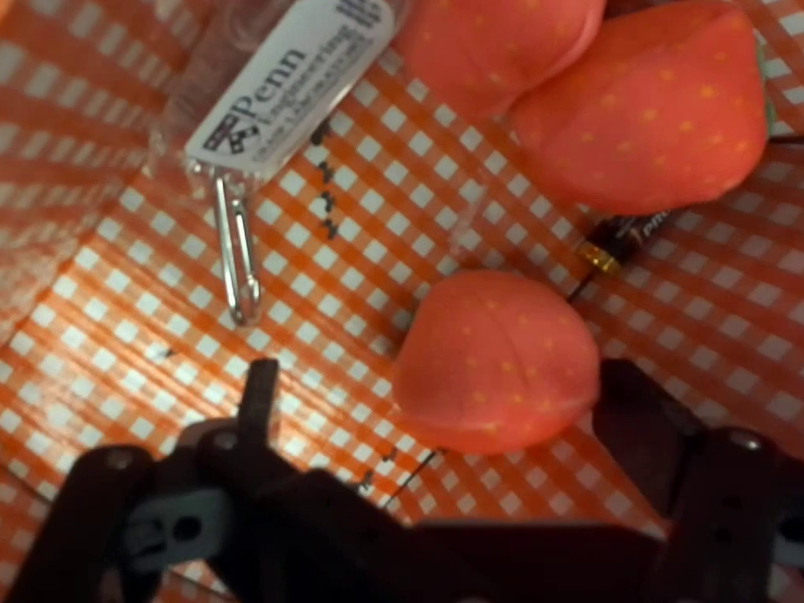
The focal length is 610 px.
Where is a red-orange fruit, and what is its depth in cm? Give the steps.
Pixel: (496, 364)
Edges: (396, 359), (598, 365)
Size in pixels = √((598 - 396)² + (365 - 359)²) = 202 px
Real size ≈ 4.9 cm
Depth = focal length × real size / size in pixels = 610 × 4.9 / 202 = 14.8 cm
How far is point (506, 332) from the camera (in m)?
0.148
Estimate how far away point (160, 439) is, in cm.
19.3
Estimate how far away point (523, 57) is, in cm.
13.4
